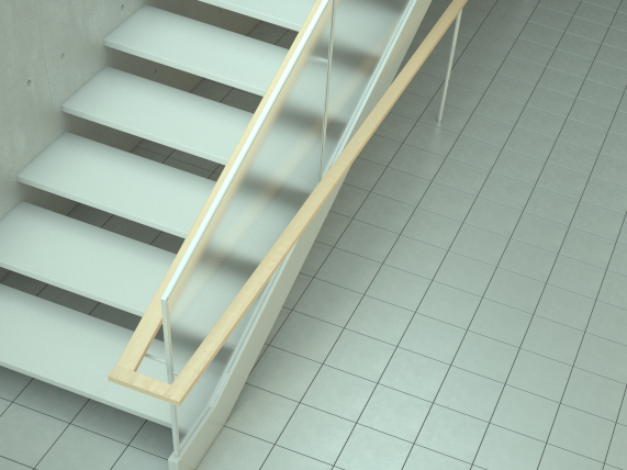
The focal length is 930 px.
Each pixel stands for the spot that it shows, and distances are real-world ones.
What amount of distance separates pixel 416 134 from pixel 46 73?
8.61 feet

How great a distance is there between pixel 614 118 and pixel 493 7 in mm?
1730

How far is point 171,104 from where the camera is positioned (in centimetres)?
582

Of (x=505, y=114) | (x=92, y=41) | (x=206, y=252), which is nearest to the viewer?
(x=206, y=252)

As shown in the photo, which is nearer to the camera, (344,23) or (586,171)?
(344,23)

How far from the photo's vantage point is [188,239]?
4.20m

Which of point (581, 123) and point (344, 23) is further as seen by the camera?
point (581, 123)

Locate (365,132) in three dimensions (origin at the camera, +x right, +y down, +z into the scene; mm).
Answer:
(282, -517, 5366)

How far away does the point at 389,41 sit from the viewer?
578cm

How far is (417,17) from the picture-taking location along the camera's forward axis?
617cm

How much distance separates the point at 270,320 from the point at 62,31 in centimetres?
189

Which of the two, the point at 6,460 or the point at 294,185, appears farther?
the point at 294,185

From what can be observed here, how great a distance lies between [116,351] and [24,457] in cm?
71

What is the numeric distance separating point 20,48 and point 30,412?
1816 millimetres

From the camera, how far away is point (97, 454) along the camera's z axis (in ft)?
14.9

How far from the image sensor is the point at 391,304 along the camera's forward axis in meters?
5.60

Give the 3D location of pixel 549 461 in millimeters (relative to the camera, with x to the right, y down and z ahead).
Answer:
(1227, 1135, 4708)

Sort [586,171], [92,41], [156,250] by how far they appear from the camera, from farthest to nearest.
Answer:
[586,171]
[92,41]
[156,250]

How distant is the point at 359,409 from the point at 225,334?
45.8 inches

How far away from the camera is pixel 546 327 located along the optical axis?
18.2ft

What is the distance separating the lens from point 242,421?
15.7 feet

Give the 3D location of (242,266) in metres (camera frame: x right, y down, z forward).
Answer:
(-0.33, 0.15, 4.46)

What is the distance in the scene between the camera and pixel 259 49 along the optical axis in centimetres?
606
